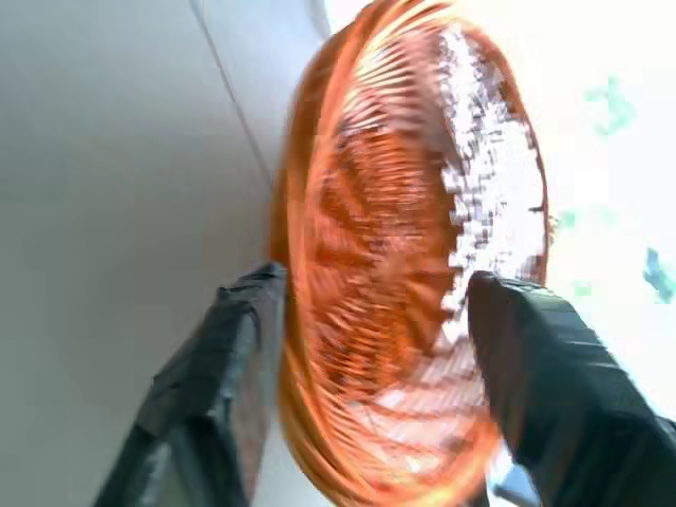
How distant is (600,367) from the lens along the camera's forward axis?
0.206 feet

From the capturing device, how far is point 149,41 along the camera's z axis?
0.221 metres

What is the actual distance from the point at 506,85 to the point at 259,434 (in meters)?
0.253

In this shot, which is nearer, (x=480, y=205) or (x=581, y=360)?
(x=581, y=360)

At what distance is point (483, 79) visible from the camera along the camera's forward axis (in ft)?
0.807

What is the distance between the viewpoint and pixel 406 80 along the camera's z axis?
0.762 ft

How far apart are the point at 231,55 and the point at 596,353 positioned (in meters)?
0.256

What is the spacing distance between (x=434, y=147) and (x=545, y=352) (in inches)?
8.32

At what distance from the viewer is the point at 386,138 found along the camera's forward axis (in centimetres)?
25.0

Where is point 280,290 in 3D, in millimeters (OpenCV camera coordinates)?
(-12, 8, 94)

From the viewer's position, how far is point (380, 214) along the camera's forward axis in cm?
25.8

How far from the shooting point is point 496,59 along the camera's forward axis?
0.789ft

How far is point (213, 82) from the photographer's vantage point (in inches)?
9.73

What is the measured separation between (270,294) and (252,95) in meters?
0.213

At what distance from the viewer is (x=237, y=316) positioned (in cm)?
7.2

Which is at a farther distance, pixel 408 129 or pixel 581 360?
pixel 408 129

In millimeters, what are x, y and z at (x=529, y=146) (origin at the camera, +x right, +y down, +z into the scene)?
(131, -71, 275)

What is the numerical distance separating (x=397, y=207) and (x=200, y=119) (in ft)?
0.424

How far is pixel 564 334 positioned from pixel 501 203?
0.237 m

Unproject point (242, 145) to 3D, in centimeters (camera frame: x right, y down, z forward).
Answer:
(-5.6, -6.7, 25.9)

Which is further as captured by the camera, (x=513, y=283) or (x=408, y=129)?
(x=408, y=129)
